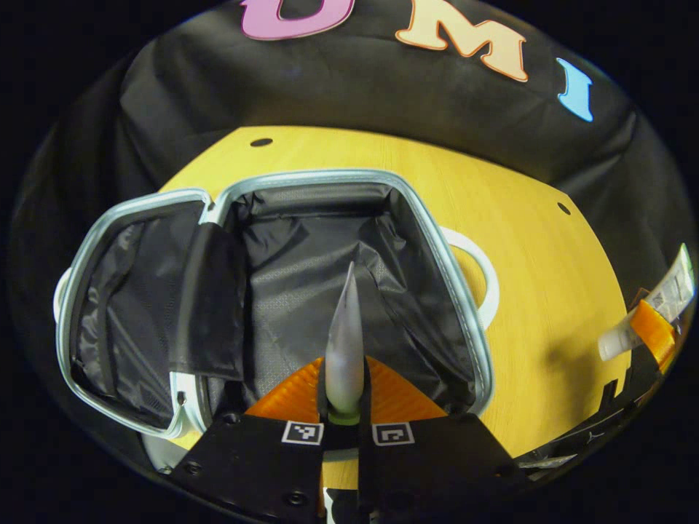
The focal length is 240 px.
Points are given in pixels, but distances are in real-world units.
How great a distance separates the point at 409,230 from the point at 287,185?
0.153 metres

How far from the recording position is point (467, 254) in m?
0.309

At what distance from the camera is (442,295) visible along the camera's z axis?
7.68 inches

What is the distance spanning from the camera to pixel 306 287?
0.803ft

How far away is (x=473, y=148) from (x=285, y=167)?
1.625 ft

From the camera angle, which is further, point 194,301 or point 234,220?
point 234,220

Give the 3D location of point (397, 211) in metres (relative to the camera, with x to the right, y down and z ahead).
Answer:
(0.059, -0.072, 0.280)

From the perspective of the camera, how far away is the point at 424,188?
0.397m

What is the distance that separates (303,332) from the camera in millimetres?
219

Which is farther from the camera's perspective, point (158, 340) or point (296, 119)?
point (296, 119)

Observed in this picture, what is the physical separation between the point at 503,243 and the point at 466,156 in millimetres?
346

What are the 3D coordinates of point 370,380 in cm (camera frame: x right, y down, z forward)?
(1.1, 7.0, 10.6)

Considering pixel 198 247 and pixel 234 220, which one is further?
pixel 234 220

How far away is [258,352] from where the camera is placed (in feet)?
0.656

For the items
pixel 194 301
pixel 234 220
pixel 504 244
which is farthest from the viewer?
pixel 504 244

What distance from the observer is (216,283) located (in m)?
0.184

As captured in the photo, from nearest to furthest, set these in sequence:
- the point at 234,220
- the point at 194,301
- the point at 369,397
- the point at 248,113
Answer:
1. the point at 369,397
2. the point at 194,301
3. the point at 234,220
4. the point at 248,113

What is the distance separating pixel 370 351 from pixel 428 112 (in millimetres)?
589

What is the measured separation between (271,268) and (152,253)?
164mm

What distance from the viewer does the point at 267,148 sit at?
0.456 metres

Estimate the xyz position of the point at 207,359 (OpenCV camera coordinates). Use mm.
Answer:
(-110, 85, 142)

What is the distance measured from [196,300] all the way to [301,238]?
5.93 inches

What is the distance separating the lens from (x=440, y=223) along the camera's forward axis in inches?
13.56
